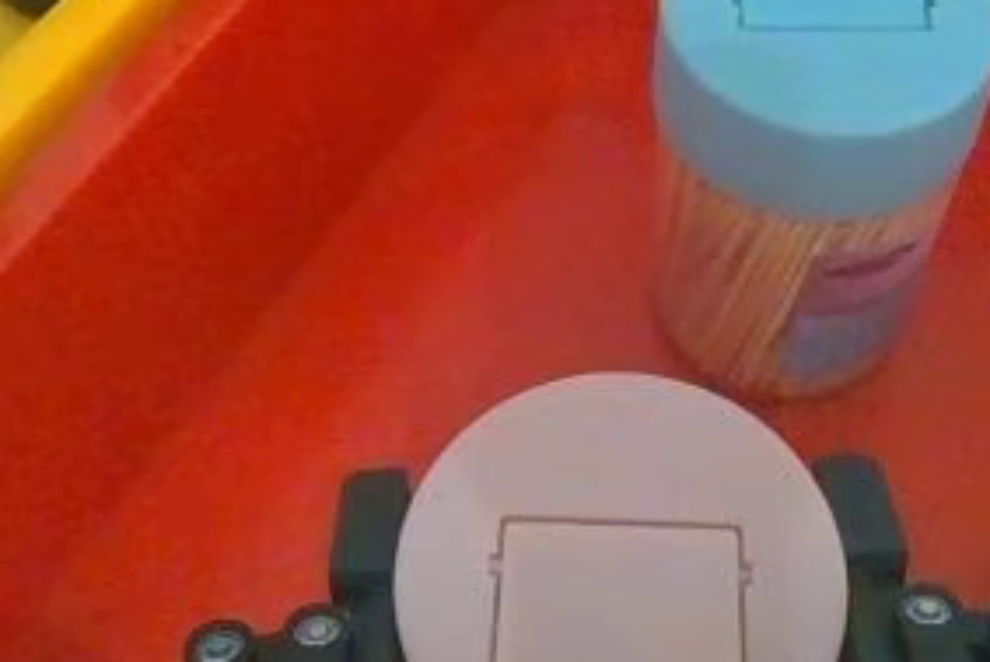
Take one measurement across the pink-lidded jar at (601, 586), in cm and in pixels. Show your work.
Real span ≈ 4.9 cm
Edges: (393, 586), (848, 586)
Span in the image = 848 - 393 = 455 px
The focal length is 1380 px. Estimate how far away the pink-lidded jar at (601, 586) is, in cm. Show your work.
Depth = focal length × real span / span in the image = 1380 × 4.9 / 455 = 14.9 cm
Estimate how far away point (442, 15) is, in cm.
27.9
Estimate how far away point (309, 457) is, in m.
0.247
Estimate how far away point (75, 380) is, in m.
0.215
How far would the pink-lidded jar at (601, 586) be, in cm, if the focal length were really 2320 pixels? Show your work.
Depth = focal length × real span / span in the image = 2320 × 4.9 / 455 = 25.0 cm
